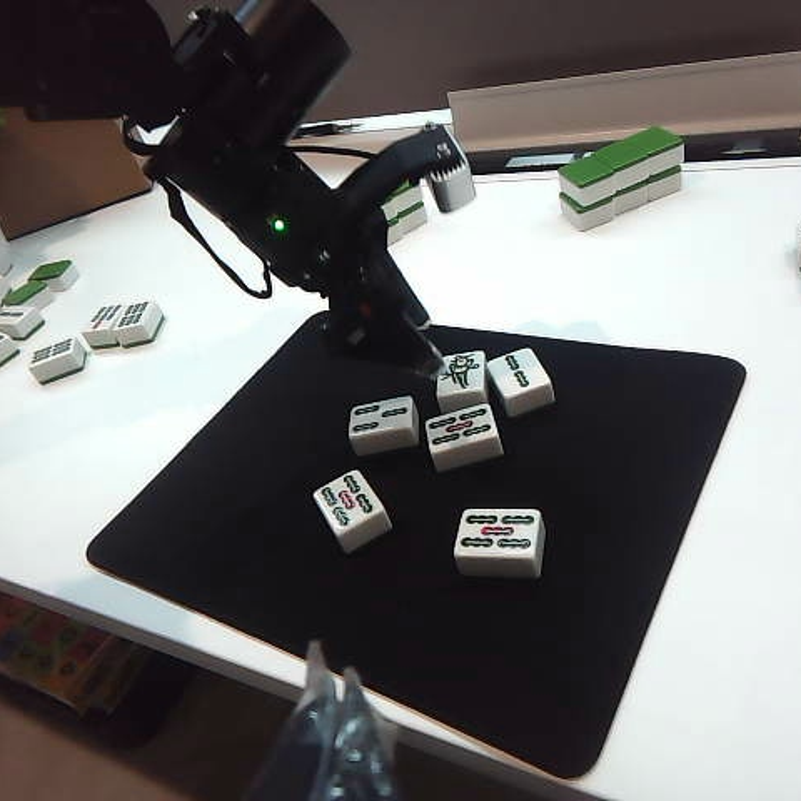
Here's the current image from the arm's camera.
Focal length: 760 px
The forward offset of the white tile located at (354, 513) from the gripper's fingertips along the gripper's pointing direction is 11.0 inches.
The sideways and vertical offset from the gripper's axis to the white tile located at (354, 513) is 1.1 inches to the left and 8.2 inches down.
